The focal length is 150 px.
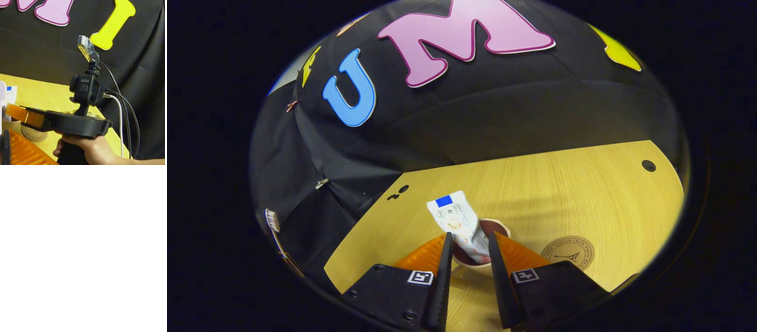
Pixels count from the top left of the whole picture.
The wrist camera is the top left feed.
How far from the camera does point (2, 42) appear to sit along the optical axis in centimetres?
48.5

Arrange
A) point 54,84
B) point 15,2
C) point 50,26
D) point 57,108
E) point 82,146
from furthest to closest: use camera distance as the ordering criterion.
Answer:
1. point 54,84
2. point 57,108
3. point 50,26
4. point 15,2
5. point 82,146

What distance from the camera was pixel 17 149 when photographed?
10.1 centimetres

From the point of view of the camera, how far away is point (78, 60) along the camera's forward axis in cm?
73.5

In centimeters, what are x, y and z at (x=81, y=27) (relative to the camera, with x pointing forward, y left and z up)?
(60.4, -1.3, 25.1)

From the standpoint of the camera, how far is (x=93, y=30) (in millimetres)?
641

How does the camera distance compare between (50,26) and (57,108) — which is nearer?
(50,26)

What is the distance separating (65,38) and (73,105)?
35.7cm

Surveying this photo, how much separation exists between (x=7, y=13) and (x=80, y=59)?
413 millimetres

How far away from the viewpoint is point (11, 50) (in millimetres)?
533

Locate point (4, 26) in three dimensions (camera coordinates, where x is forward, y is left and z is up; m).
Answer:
(0.441, 0.260, 0.226)

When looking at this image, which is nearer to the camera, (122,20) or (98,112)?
(122,20)

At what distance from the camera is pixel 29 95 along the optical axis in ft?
1.973

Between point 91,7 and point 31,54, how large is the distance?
1.116 ft

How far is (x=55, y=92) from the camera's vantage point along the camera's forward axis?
74.9cm

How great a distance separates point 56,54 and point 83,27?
0.181 m

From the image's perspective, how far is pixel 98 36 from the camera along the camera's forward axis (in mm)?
669
